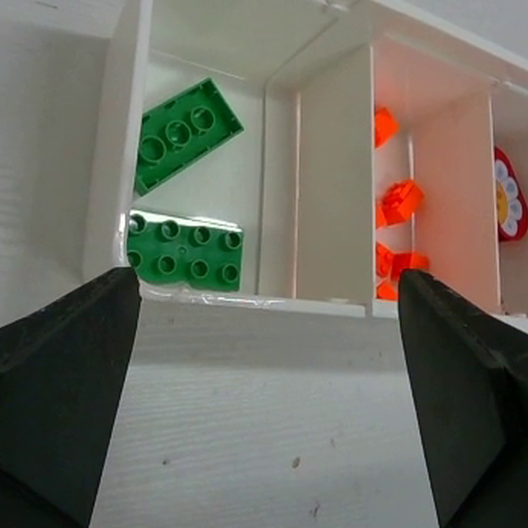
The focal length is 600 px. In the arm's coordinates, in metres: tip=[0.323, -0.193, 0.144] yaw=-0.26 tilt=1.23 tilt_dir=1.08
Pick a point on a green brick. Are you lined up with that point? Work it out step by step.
Green brick: pixel (193, 122)
Spot straight below the gripper: (197, 302)
Gap right in the picture ≈ 0.025 m
Gap up in the picture ≈ 0.097 m
Picture right, in the arm's axes = (cos(yaw), sin(yaw)) = (cos(-0.26), sin(-0.26)) = (0.966, -0.257)
Picture up, in the arm's axes = (-sin(yaw), cos(yaw)) = (0.257, 0.966)
Move = gap right * picture right + gap up * picture up = 0.025 * (0.966, -0.257) + 0.097 * (0.257, 0.966) = (0.049, 0.087) m
Target = tip + move = (0.323, -0.193) + (0.049, 0.087) = (0.372, -0.106) m
Distance to move = sqrt(0.049^2 + 0.087^2) = 0.100 m
Lined up (within 0.02 m)? 0.100 >= 0.02, so no
